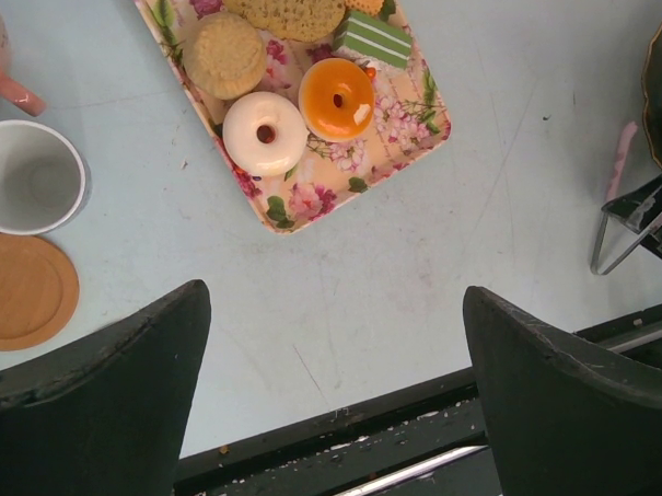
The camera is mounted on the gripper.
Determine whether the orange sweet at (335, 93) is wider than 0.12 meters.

no

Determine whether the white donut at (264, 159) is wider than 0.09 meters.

no

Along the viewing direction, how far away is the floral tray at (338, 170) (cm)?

43.7 centimeters or so.

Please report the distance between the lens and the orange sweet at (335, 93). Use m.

Its depth is about 0.399 meters.

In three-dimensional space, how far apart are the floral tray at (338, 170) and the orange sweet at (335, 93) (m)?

Close to 0.071 meters.

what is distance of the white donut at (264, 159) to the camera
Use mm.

381 millimeters.

